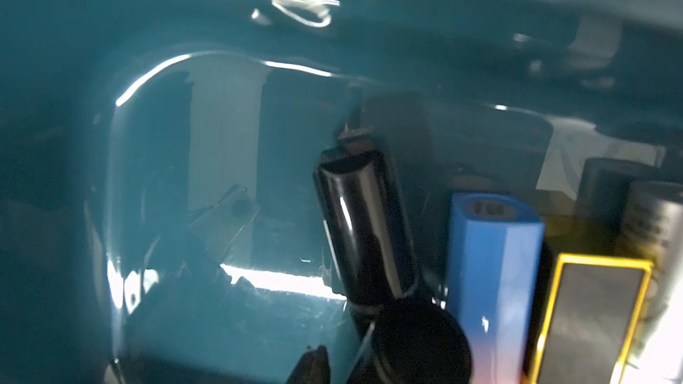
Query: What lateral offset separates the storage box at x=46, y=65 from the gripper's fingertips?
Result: It comes to 2.9 in to the left.
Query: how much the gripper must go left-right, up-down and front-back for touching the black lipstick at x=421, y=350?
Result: Travel 0.3 in to the right, 1.1 in up and 0.7 in back.
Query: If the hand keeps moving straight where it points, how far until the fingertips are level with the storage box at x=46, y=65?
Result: 0.6 in along the approach axis.
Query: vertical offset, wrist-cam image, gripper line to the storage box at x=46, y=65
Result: Go 2.8 in up.
